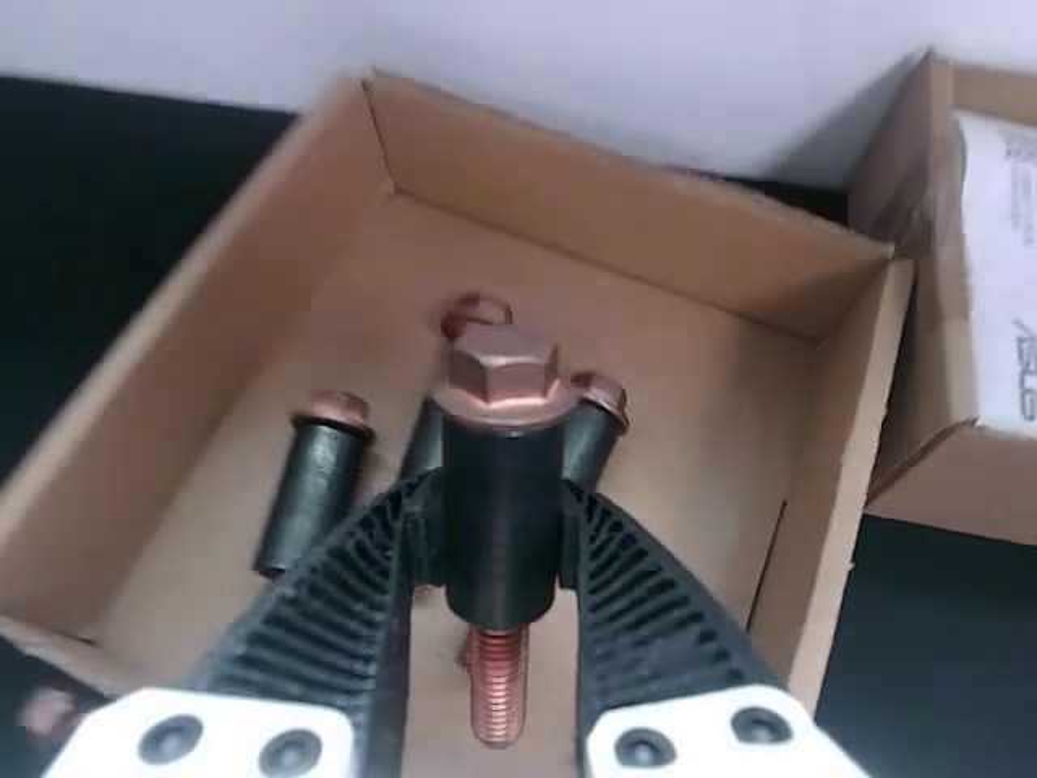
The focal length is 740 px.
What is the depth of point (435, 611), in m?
0.188
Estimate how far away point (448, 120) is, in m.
0.224
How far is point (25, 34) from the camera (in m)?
0.267
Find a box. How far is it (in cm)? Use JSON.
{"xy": [956, 469], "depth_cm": 17.1}
